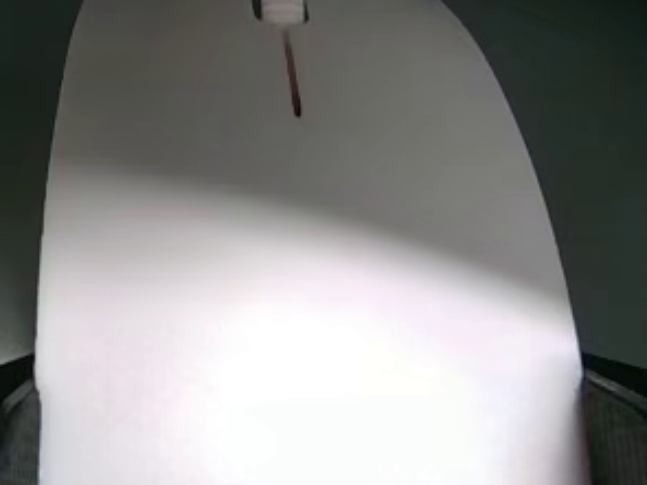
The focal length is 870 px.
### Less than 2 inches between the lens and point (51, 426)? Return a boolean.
False

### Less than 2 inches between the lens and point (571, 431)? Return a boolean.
False

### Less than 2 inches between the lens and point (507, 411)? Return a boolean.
False

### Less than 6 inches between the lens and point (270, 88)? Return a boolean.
True

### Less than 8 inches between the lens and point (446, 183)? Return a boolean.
True

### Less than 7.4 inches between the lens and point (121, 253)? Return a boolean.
True

